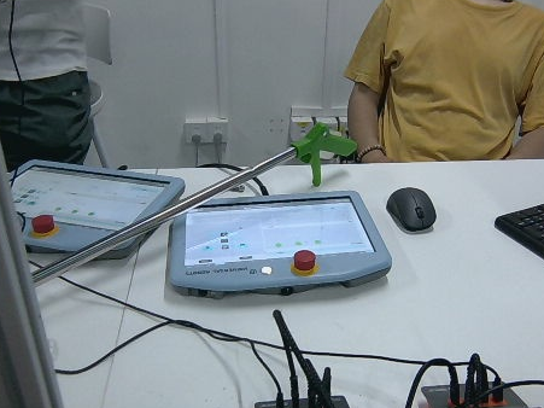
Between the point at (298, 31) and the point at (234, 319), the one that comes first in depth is the point at (234, 319).
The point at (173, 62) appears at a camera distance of 86.1 inches.
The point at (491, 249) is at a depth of 33.5 inches.
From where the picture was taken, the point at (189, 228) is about 33.0 inches away.
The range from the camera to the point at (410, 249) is 33.5 inches.
